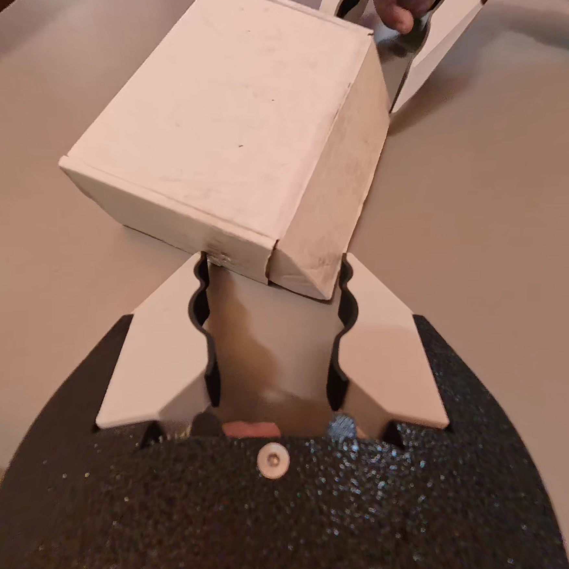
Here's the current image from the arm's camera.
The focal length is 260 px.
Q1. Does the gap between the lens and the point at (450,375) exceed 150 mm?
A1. No.

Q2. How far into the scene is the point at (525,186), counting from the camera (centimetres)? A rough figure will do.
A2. About 20 cm.

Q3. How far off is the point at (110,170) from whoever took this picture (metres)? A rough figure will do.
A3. About 0.11 m.

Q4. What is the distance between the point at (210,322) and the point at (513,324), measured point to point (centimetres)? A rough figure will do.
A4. About 18 cm.

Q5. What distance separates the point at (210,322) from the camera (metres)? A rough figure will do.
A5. About 0.15 m.

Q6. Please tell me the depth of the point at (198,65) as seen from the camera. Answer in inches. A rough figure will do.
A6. About 5 in.

